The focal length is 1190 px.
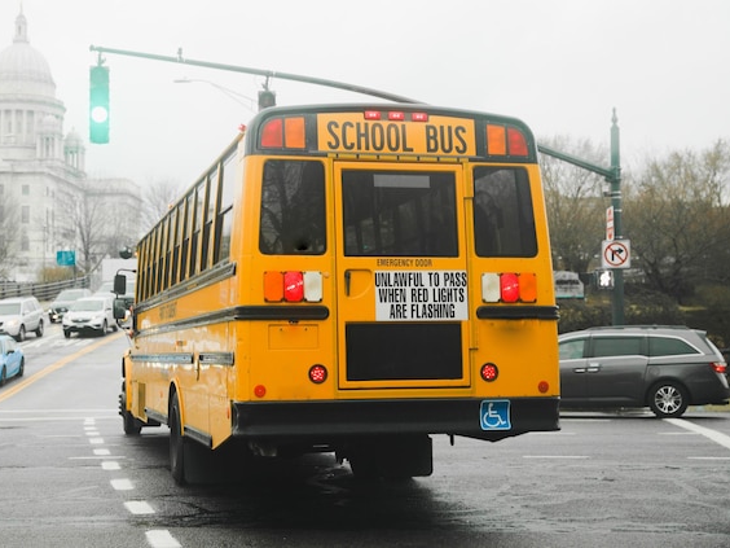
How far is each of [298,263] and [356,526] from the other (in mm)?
2027

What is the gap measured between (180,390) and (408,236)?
3.60m

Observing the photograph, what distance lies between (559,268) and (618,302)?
4406 centimetres

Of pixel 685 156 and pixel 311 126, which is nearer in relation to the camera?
pixel 311 126

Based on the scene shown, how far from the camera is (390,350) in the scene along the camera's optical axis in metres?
8.87

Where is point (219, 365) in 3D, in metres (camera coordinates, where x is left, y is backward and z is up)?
(1.16, -9.43, -0.73)

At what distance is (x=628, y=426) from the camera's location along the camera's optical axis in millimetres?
19167

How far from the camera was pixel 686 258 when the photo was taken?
64918 mm

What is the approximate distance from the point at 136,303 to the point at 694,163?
5409cm

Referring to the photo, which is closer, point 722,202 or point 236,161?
point 236,161

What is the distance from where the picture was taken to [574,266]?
67300mm

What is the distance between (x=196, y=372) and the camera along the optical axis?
10.7 meters

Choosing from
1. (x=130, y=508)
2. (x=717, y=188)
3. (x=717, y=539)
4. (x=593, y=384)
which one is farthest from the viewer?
(x=717, y=188)

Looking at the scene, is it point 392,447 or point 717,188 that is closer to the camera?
point 392,447

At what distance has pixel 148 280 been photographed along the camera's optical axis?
15.6 metres

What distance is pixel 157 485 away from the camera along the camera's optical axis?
11698mm

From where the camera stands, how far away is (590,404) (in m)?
22.1

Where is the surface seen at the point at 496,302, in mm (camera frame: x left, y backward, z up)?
(-1009, -9116, -219)

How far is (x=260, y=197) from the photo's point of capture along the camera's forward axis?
8.91m

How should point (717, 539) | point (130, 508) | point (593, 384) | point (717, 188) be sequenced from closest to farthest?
point (717, 539) < point (130, 508) < point (593, 384) < point (717, 188)

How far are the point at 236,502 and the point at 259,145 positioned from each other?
3339mm

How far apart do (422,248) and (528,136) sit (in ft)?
4.52

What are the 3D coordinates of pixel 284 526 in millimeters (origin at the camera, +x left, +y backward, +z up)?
(616, -9032, -1921)
